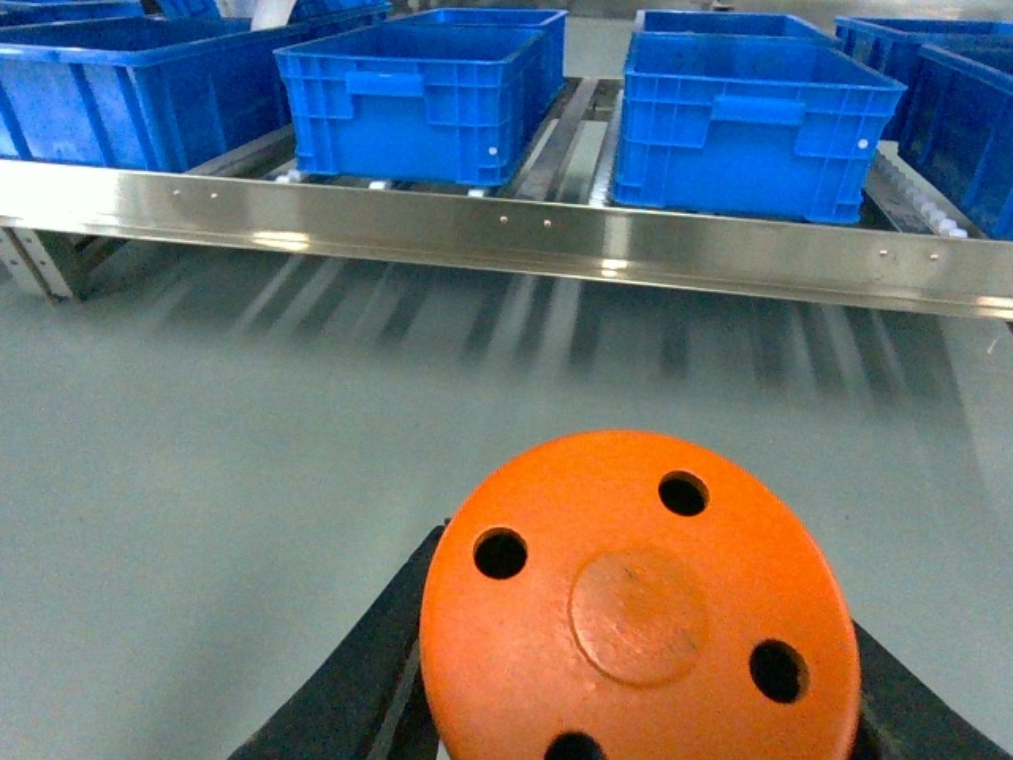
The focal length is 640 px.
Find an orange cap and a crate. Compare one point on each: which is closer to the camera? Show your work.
Orange cap: at (630, 605), depth ~ 6.7 cm
Crate: at (739, 125), depth ~ 75.0 cm
Comparison: 6.7 < 75.0
Closer to the camera: orange cap
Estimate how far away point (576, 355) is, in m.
1.146
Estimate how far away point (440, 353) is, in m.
1.157
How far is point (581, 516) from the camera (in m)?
0.070
